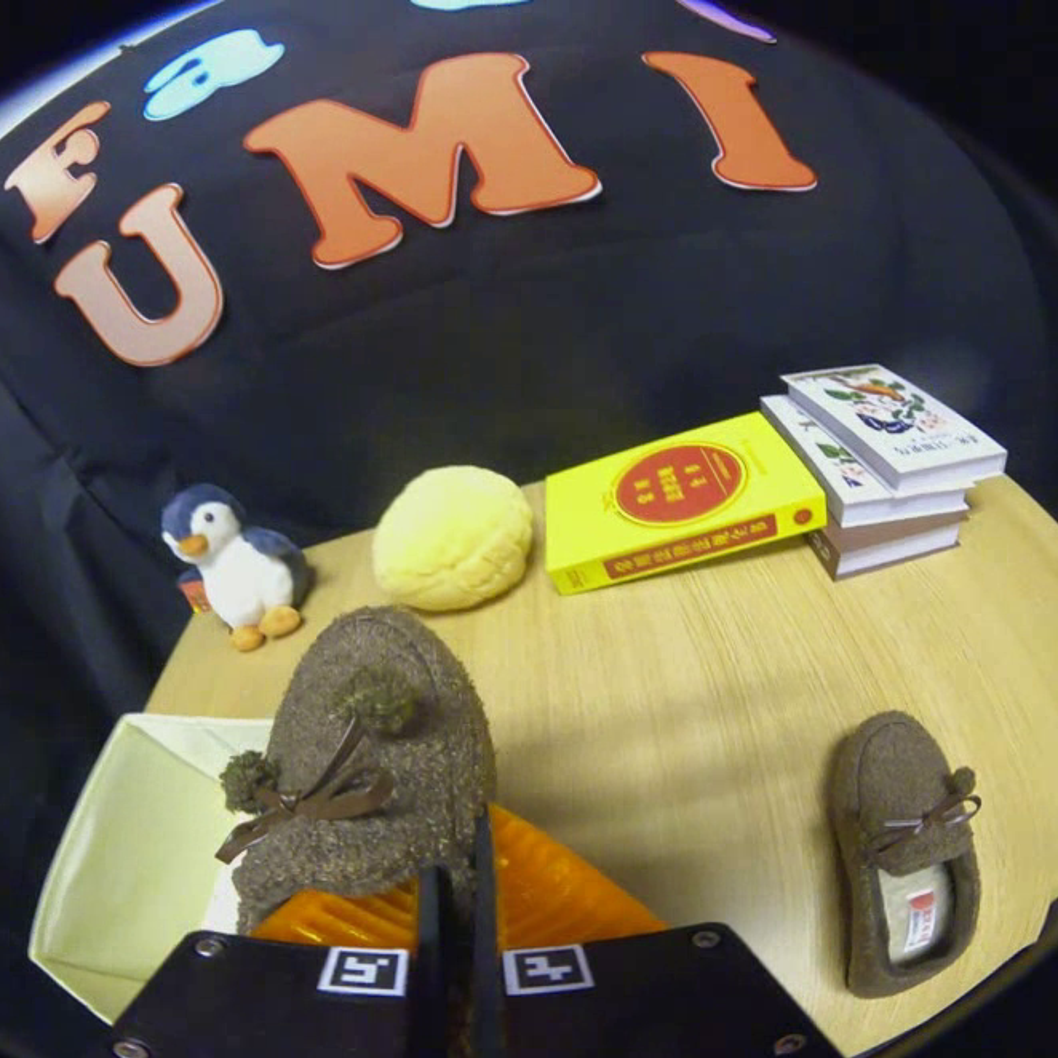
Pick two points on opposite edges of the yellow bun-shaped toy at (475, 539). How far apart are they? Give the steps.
Actual size: about 16.0 cm
Edges: (371, 539), (534, 539)
Size in pixels = 534 - 371 = 163 px
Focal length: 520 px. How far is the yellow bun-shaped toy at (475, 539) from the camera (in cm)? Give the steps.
Distance = focal length * actual size / size in pixels = 520 * 16.0 / 163 = 51.0 cm
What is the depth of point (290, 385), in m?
0.668
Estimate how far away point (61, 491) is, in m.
0.786
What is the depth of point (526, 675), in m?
0.452
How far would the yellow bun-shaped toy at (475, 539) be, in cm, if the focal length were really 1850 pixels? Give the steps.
Distance = focal length * actual size / size in pixels = 1850 * 16.0 / 163 = 181.6 cm
